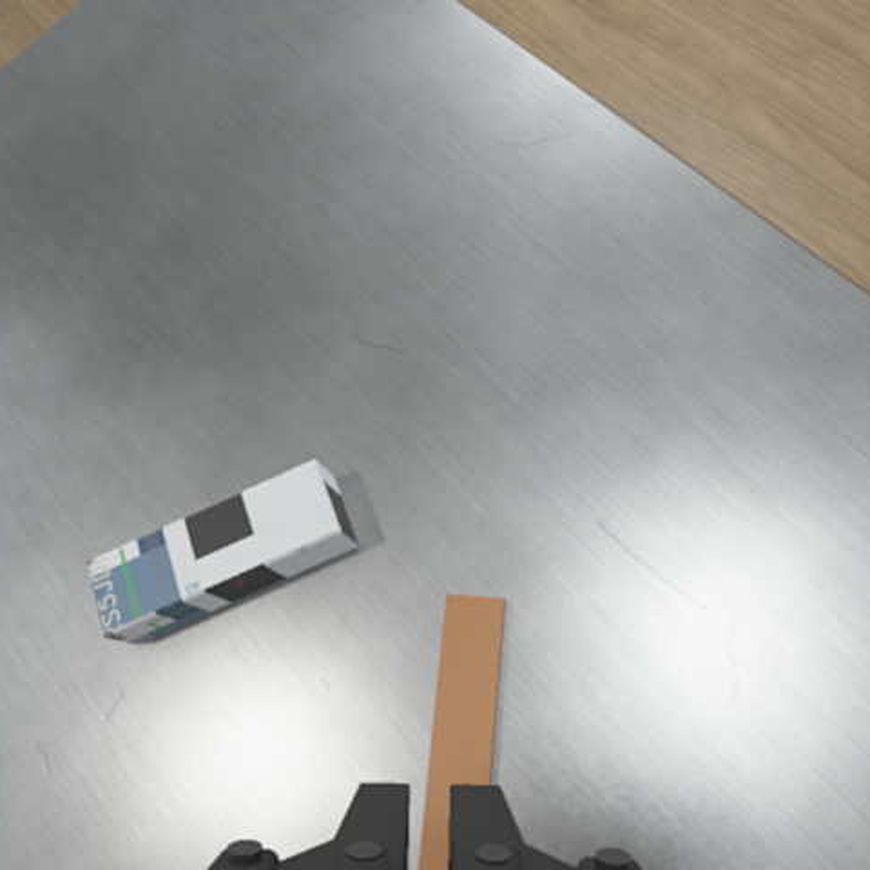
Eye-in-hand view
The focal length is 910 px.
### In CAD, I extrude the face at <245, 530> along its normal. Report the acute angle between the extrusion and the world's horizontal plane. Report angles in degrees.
90°.

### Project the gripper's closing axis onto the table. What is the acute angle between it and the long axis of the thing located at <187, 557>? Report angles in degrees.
23°.

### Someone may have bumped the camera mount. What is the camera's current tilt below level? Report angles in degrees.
67°.

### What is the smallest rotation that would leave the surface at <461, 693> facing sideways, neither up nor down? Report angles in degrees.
90°.

